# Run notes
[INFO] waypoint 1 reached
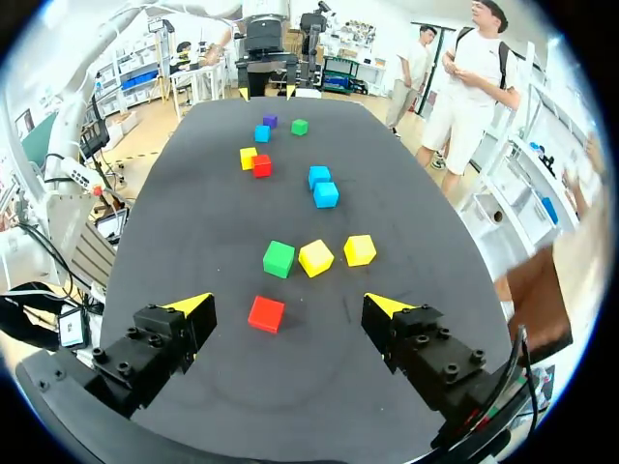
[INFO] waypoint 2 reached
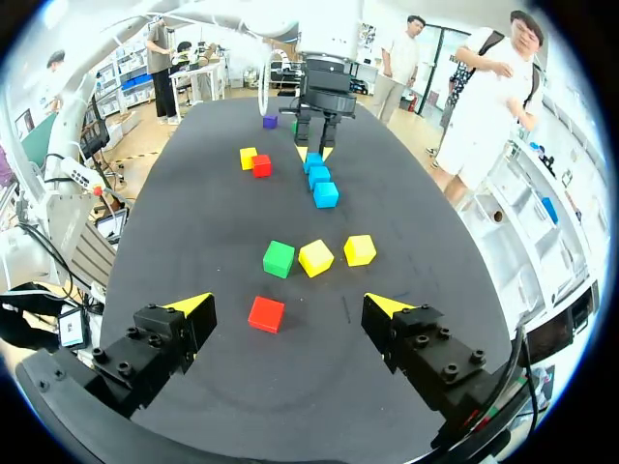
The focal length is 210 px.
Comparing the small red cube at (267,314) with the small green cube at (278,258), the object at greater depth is the small green cube.
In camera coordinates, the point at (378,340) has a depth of eighty millimetres.
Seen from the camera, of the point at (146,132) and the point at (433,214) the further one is the point at (146,132).
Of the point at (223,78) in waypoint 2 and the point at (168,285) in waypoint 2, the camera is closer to the point at (168,285) in waypoint 2.
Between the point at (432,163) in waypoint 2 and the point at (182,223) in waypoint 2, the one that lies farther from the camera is the point at (432,163) in waypoint 2.
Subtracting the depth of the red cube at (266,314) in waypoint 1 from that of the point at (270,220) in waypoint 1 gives one hundred fifteen millimetres.
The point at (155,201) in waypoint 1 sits three hundred eight millimetres from the camera.
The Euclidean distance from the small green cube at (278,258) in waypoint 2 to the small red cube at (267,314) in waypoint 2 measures sixty-seven millimetres.
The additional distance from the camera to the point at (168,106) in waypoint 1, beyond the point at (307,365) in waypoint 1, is two thousand three hundred fifty-seven millimetres.
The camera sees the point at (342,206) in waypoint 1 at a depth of three hundred thirty-six millimetres.
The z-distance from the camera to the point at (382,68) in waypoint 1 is three thousand one hundred forty-one millimetres.
